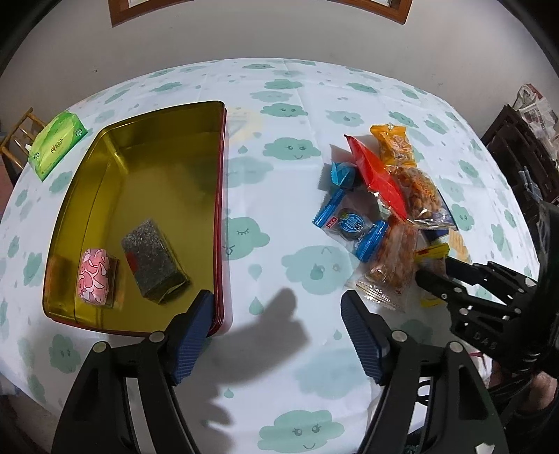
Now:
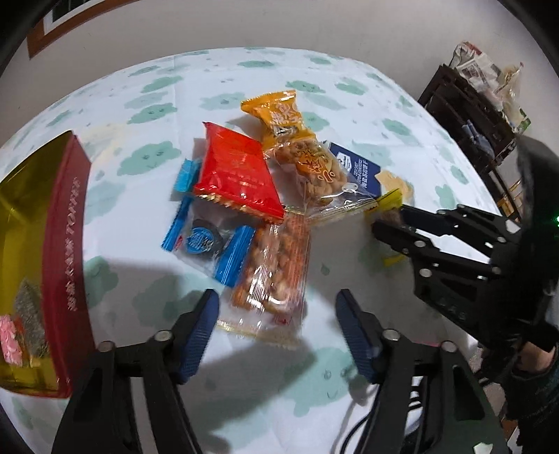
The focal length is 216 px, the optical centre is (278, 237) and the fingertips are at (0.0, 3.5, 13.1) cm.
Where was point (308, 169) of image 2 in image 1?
[421, 189]
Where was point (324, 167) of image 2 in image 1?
[430, 191]
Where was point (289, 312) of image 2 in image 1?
[403, 286]
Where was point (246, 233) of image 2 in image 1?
[382, 226]
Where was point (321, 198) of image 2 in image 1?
[425, 211]
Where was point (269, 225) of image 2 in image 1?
[396, 224]
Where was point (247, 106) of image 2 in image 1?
[374, 130]
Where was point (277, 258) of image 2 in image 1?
[399, 248]
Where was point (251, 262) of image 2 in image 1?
[383, 247]
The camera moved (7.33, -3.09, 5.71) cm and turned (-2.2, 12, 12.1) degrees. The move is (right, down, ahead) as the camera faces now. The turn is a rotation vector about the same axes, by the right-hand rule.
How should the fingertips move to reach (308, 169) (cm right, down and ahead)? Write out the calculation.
Same point in image 1: (421, 189)
Lens distortion: too large to triangulate
Estimated depth ≈ 15.3 cm
Right of the camera ≈ 2.2 cm
Down from the camera ≈ -5.0 cm
Offset = (right, down, depth) - fingertips = (2.2, -5.0, 15.3) - (0.0, 3.5, 13.1) = (2.2, -8.5, 2.2) cm
Between the fingers? no
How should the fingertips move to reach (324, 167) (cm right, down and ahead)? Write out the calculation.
Same point in image 1: (430, 191)
Lens distortion: too large to triangulate
Estimated depth ≈ 15.7 cm
Right of the camera ≈ 3.5 cm
Down from the camera ≈ -5.4 cm
Offset = (right, down, depth) - fingertips = (3.5, -5.4, 15.7) - (0.0, 3.5, 13.1) = (3.5, -8.9, 2.6) cm
Between the fingers? no
